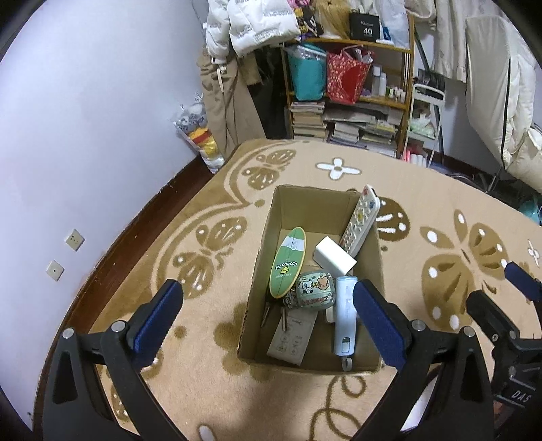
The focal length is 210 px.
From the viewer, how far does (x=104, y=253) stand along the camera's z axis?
0.89m

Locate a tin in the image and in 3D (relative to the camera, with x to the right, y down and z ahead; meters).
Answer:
(314, 290), at (0.062, 0.092, 0.263)

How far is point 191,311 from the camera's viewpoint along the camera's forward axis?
0.31 metres

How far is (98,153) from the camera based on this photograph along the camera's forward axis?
0.73 meters

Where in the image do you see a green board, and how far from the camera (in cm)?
(288, 262), 31.2 cm

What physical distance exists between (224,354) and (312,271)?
0.589 feet

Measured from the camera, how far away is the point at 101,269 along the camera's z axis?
864 mm

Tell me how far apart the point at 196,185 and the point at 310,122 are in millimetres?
851

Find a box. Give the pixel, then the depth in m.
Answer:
[261,251], 0.243 m

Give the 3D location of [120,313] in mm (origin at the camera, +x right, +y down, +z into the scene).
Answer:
(-301, 187, 315)

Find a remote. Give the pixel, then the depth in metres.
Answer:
(360,220), 0.261 metres

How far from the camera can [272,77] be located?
105.5cm

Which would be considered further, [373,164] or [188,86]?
[188,86]

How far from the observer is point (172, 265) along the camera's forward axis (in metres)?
0.38

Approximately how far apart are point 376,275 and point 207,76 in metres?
1.16

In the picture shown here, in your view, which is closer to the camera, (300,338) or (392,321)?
(392,321)

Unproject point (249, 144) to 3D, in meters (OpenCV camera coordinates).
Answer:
(-0.065, -0.263, 0.683)

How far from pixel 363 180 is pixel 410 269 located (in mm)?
239

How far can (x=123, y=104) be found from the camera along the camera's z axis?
743 mm

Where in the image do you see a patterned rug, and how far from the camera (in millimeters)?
[209,339], 275 millimeters

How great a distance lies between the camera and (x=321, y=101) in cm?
100.8

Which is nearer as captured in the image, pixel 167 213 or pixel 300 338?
pixel 300 338
